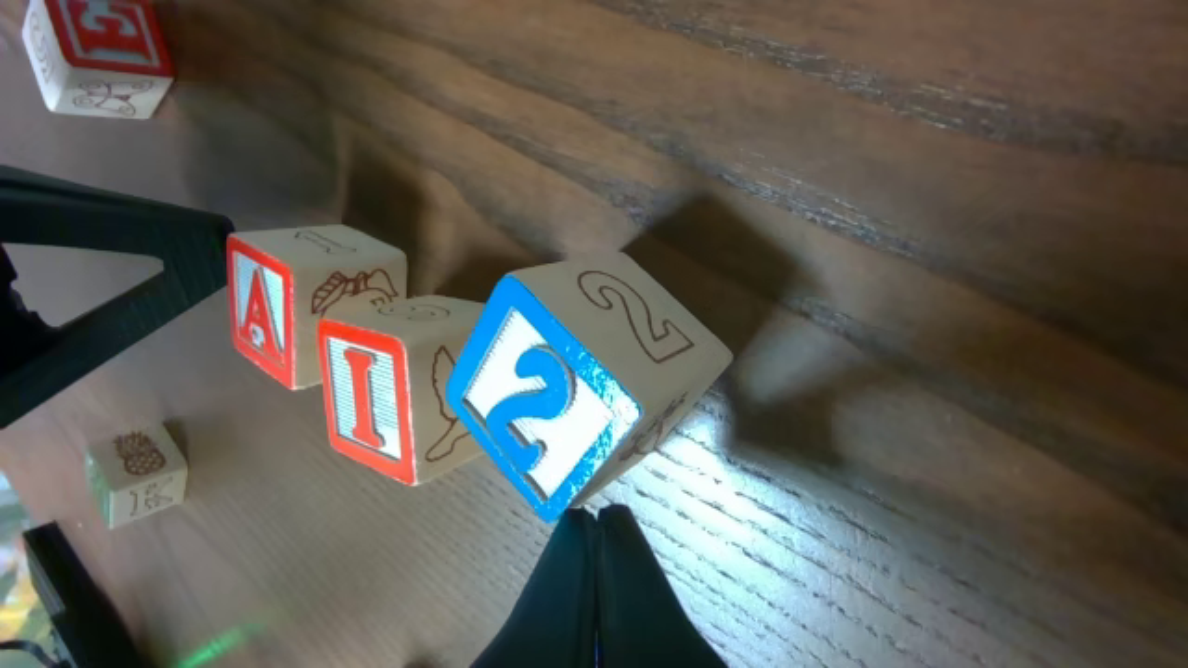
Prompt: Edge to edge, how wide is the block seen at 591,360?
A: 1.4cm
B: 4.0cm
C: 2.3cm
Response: B: 4.0cm

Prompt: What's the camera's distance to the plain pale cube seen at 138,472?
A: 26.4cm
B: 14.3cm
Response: A: 26.4cm

